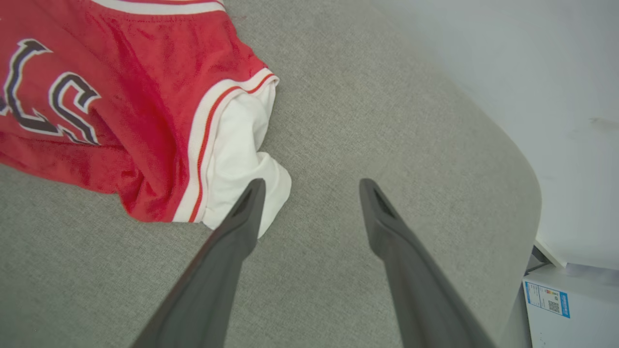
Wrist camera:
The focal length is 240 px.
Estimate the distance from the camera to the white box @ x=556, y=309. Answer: 64.9 centimeters
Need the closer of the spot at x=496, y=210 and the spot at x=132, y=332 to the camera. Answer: The spot at x=132, y=332
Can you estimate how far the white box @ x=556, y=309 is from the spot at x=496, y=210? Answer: 71.6 centimeters
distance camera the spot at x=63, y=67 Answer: 12.6 centimeters
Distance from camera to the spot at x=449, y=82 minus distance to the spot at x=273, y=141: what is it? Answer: 9.6 centimeters
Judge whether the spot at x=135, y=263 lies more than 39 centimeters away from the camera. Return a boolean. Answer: False
